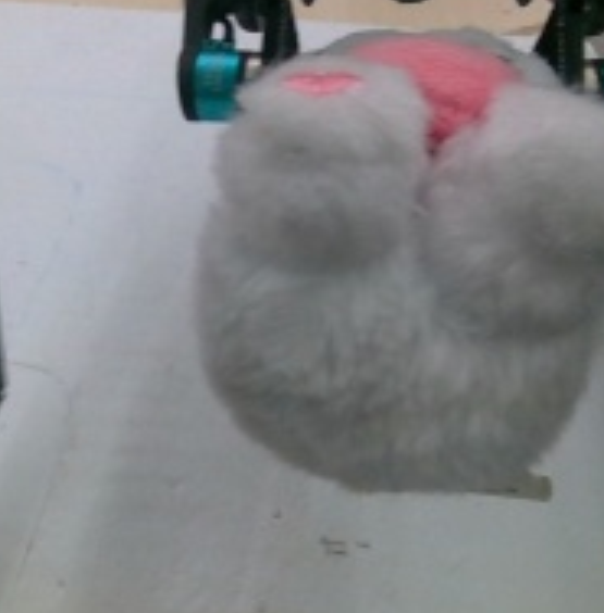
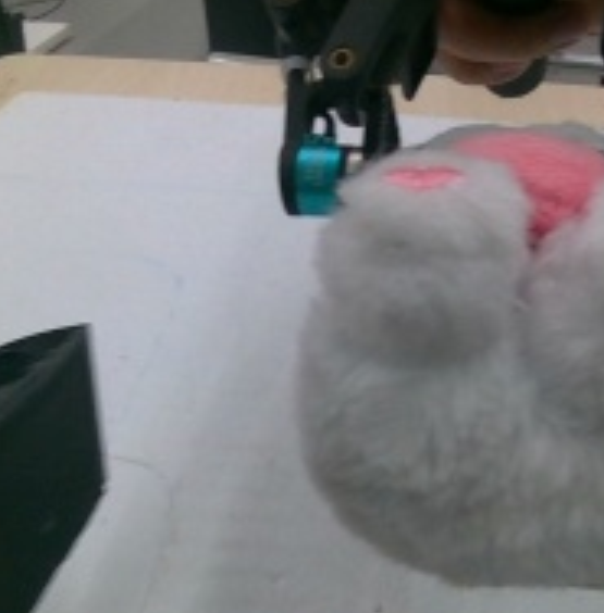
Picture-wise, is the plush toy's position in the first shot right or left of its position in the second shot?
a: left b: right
a
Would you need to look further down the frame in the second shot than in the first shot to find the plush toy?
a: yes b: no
a
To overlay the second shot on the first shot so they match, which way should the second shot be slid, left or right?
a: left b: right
a
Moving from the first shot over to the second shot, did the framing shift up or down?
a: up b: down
a
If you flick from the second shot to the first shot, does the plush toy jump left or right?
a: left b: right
a
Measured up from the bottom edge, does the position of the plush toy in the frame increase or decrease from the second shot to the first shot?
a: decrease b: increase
b
